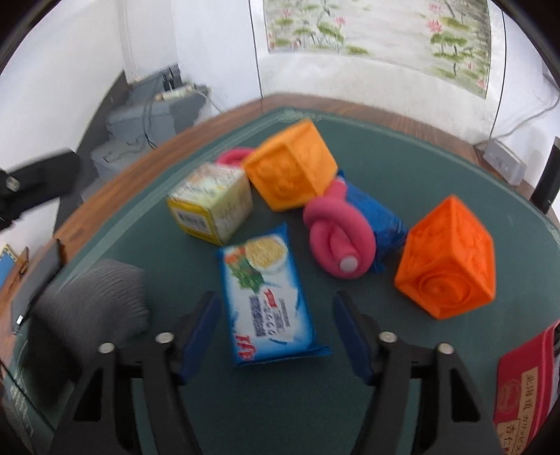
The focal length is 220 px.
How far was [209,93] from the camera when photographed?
0.73 metres

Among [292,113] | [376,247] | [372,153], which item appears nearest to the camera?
[376,247]

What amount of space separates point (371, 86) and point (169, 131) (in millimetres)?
747

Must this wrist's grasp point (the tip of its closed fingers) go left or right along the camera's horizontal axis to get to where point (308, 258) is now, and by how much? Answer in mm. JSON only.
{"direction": "right", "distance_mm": 23}

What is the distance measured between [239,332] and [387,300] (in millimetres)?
101

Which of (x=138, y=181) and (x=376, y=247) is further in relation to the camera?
(x=138, y=181)

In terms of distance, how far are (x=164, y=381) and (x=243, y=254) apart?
0.09m

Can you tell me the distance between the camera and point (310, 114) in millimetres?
382

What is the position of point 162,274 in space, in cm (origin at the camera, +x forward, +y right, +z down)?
(15.7, -9.3, 2.9)

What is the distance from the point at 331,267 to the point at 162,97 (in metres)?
1.08

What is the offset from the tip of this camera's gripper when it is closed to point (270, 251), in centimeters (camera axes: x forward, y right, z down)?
(0.8, -0.4, -2.8)

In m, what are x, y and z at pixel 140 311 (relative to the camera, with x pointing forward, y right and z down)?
(0.118, -0.091, 0.049)

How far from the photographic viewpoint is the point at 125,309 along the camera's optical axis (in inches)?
4.18

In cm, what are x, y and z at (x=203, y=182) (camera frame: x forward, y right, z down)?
(15.8, -5.7, -4.4)

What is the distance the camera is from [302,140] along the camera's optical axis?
0.506 ft

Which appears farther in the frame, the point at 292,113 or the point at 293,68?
the point at 293,68

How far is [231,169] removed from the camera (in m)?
0.17

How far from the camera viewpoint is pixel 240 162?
0.713 feet

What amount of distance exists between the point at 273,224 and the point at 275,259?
0.06m

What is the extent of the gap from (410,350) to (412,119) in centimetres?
59.1

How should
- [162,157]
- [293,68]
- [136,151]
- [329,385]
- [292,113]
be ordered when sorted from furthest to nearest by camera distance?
[136,151], [293,68], [292,113], [162,157], [329,385]

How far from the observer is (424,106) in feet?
1.24

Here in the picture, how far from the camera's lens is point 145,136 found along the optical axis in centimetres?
80.9

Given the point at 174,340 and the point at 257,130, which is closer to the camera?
the point at 174,340

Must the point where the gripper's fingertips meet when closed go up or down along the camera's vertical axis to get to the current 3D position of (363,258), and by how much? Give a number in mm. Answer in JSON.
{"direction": "up", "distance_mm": 24}

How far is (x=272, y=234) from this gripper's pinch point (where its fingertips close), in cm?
4.4

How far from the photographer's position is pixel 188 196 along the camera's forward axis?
0.488 ft
